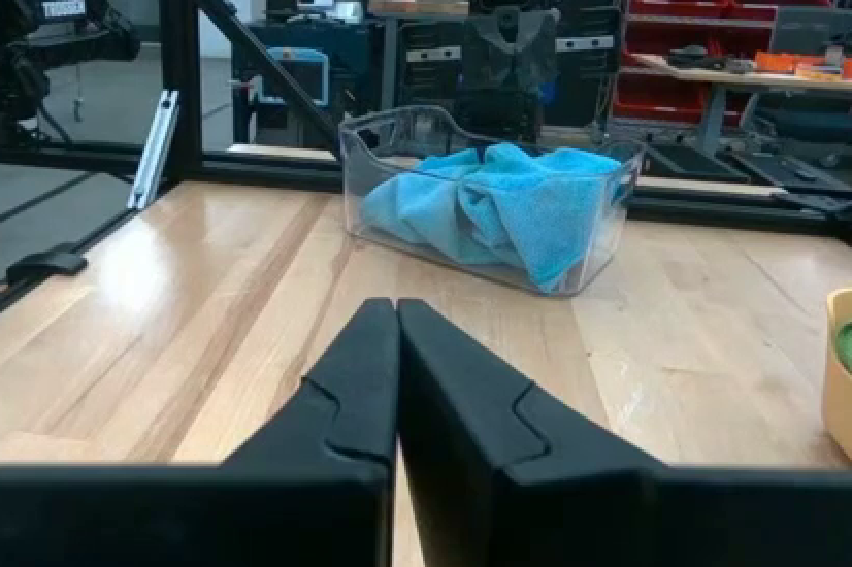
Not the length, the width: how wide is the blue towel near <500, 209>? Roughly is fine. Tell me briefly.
That'd be about 0.11 m.
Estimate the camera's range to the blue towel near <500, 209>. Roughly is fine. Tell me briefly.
I'd estimate 0.53 m.
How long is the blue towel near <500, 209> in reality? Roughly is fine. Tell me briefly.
Estimated 0.15 m.
